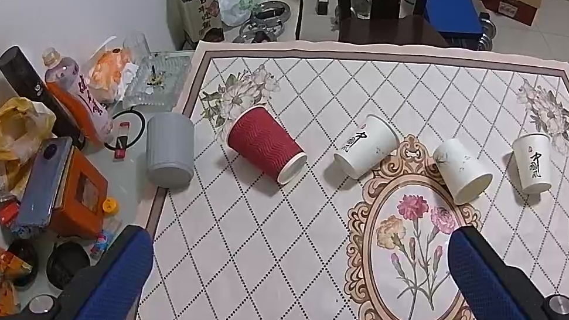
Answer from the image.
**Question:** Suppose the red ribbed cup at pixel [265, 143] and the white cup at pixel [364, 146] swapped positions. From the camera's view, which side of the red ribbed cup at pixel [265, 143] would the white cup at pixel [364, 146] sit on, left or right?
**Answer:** Left.

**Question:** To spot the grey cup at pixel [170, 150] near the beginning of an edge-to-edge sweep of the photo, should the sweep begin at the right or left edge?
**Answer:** Left.

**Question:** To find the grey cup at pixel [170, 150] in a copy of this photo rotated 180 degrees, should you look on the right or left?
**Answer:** Right.

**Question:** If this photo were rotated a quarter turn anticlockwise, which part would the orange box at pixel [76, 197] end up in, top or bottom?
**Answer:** Bottom.

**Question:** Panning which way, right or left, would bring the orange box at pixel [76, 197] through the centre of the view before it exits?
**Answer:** Left.

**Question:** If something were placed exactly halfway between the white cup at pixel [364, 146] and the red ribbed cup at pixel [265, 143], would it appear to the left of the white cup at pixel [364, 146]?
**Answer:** Yes.

